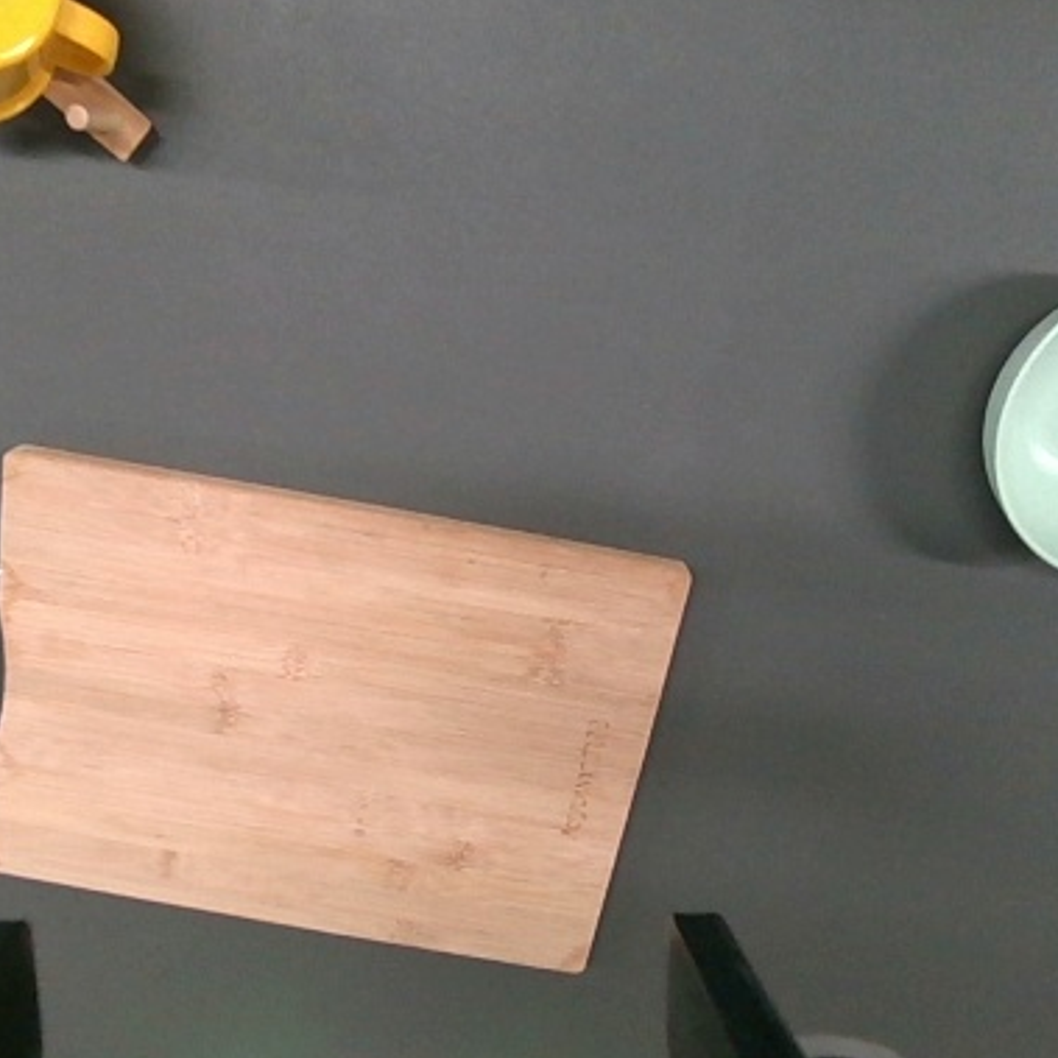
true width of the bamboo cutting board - 0.330 meters.
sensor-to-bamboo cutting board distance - 0.553 meters.
